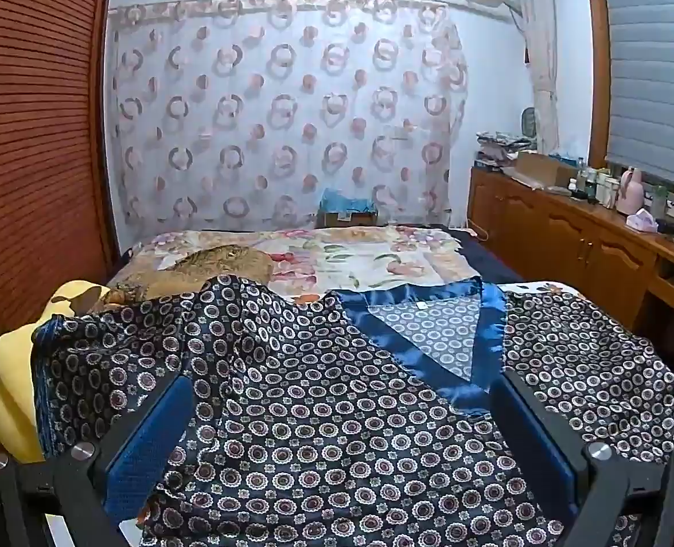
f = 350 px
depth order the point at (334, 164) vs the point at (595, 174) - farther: The point at (334, 164).
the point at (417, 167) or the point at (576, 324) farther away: The point at (417, 167).
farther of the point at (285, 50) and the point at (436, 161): The point at (436, 161).
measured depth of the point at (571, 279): 1.37 m.
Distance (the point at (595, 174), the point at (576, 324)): 1.61 m.
